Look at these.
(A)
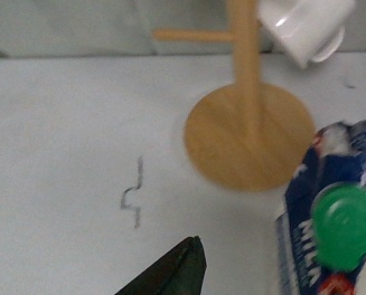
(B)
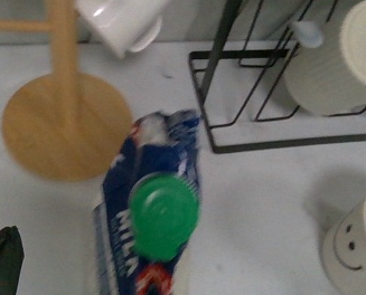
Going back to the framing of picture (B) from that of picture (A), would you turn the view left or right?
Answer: right
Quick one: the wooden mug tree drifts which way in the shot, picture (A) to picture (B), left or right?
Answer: left
